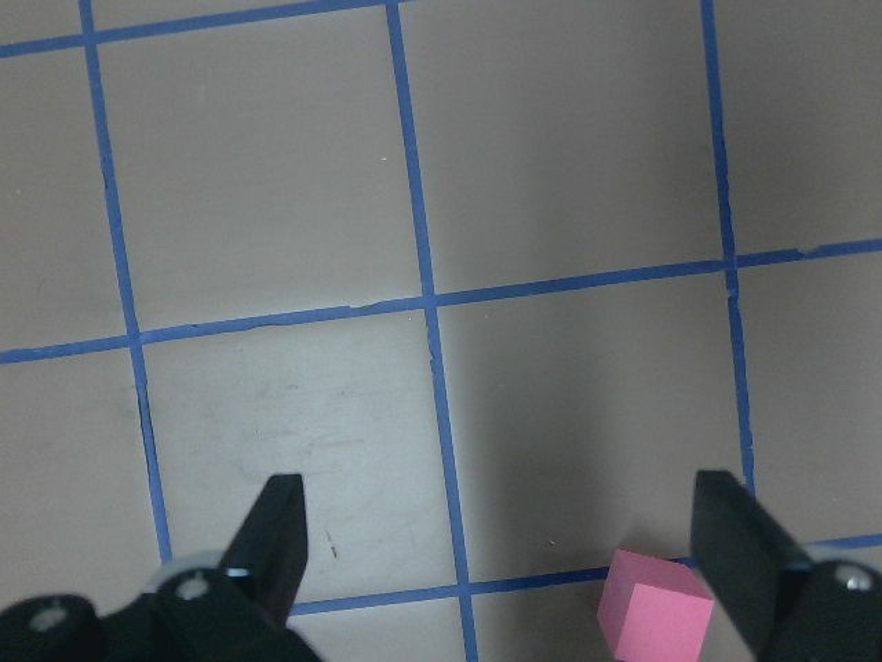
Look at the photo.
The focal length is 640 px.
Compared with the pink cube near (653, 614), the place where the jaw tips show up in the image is higher.
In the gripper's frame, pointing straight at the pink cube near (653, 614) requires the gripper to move down.
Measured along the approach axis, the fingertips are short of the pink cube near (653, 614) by 267 mm.
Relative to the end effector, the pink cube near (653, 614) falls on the right.
